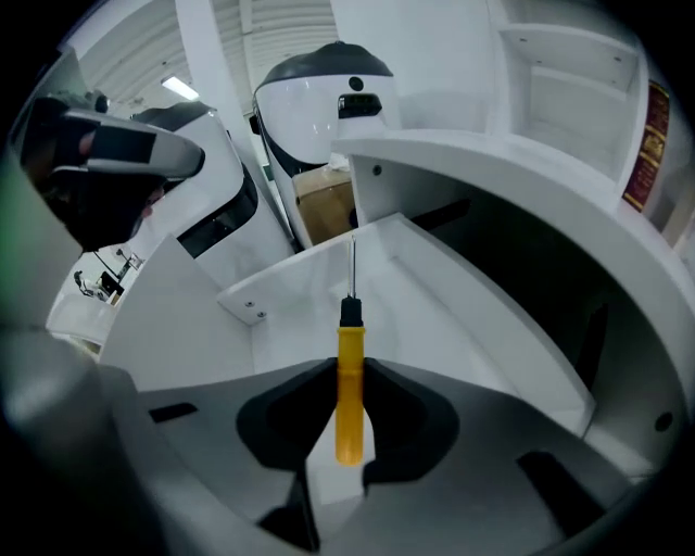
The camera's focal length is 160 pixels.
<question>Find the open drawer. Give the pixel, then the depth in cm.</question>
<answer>445,315, 21cm</answer>
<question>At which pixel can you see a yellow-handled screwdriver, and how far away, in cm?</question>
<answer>349,418, 10cm</answer>
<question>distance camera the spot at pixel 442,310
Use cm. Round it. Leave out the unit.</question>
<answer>22</answer>
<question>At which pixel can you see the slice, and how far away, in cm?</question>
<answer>no slice in this image</answer>
